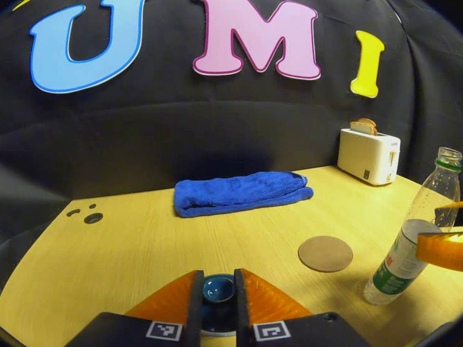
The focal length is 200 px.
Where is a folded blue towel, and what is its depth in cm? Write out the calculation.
Position in the image: (242, 192)
Opposite edges: (173, 200), (307, 185)
Size in the image = sqrt((307 - 173)^2 + (200 - 185)^2) = 135 px
Actual size: about 34.4 cm
Distance from the camera = focal length * actual size / size in the image = 200 * 34.4 / 135 = 51.0 cm
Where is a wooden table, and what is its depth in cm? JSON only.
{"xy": [125, 252], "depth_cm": 33.8}
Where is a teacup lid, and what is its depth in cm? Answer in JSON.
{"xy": [218, 287], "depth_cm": 11.7}
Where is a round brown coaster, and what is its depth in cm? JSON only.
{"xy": [324, 254], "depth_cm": 28.7}
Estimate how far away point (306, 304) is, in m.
0.200
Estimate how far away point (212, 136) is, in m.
0.522
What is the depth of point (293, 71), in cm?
44.5
